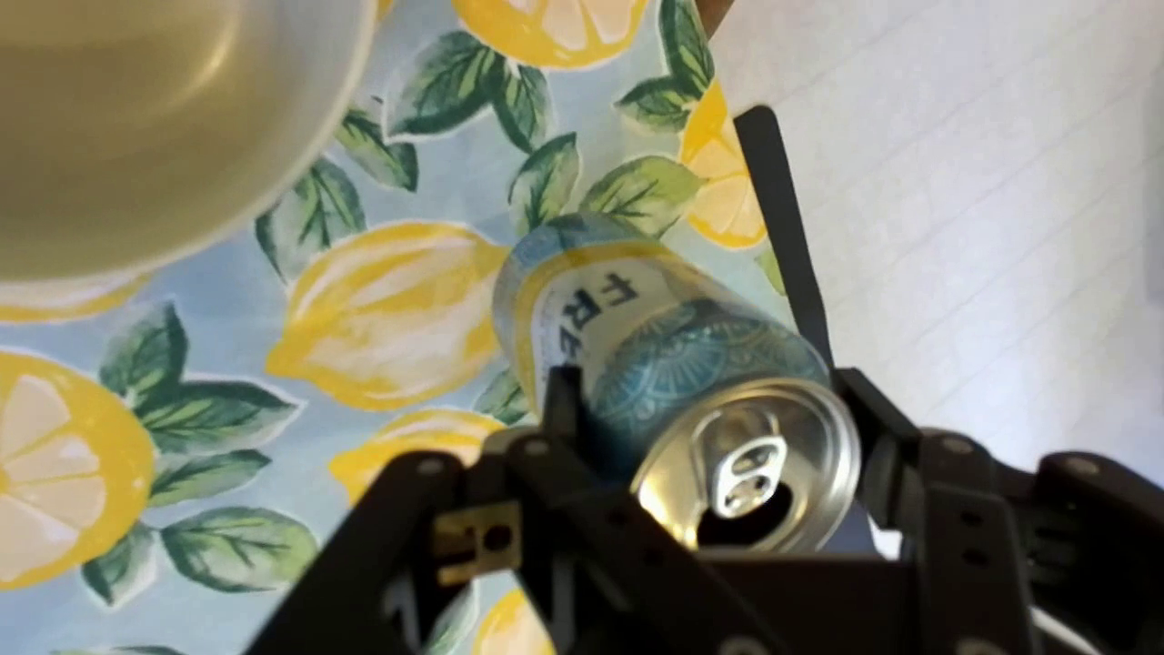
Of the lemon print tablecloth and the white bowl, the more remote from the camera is the lemon print tablecloth.
